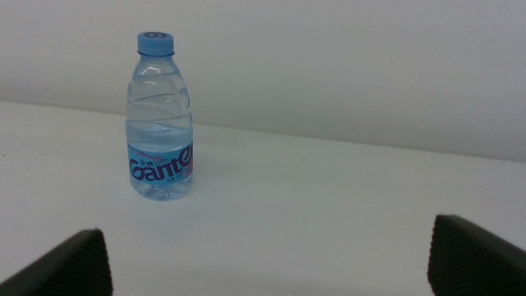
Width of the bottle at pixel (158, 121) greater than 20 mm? yes
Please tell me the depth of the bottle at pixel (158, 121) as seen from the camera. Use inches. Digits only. 15
